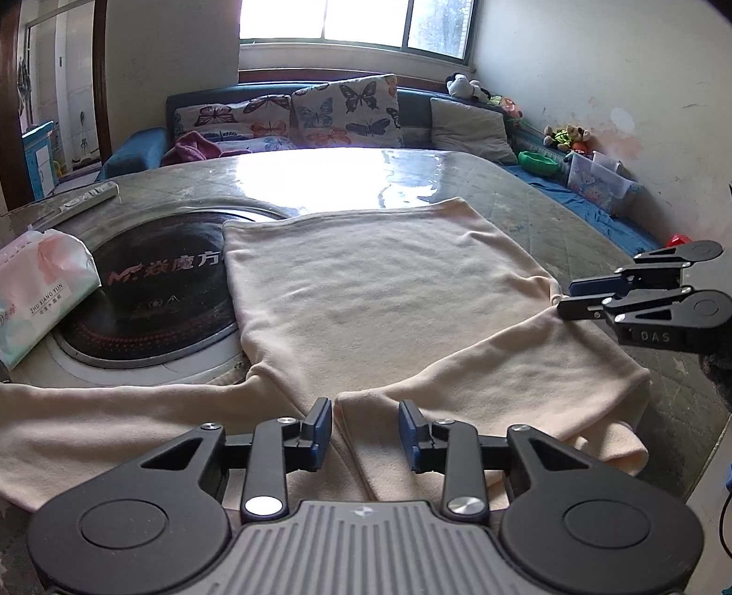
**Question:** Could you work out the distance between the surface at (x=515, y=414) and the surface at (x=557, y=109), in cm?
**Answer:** 267.7 cm

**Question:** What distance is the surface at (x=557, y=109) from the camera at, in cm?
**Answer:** 199.5 cm

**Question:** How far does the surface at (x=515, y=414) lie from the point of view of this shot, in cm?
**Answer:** 18.3 cm

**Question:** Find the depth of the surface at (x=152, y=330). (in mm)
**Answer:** 220 mm

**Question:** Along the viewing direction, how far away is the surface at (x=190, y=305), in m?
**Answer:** 0.246 m

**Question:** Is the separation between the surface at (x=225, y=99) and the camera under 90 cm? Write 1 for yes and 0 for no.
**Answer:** 0

